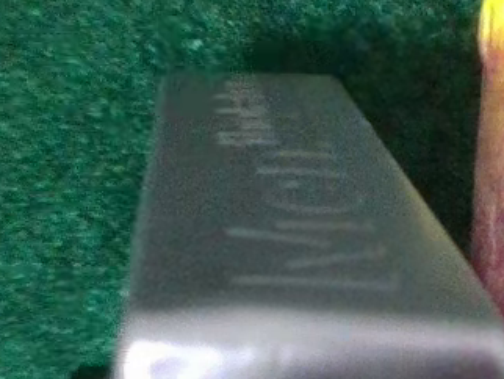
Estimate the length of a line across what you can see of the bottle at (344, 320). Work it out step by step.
True size ≈ 3.2 cm
Edges: (124, 320), (501, 320)
Apparent size = 501 − 124 = 377 px
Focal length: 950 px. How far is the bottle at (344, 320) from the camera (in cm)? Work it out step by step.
Depth = focal length × true size ÷ apparent size = 950 × 3.2 ÷ 377 = 8.1 cm
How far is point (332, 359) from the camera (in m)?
0.079
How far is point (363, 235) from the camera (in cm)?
9.7
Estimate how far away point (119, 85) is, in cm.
17.4
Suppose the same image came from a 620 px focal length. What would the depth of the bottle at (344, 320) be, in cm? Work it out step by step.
Depth = focal length × true size ÷ apparent size = 620 × 3.2 ÷ 377 = 5.3 cm
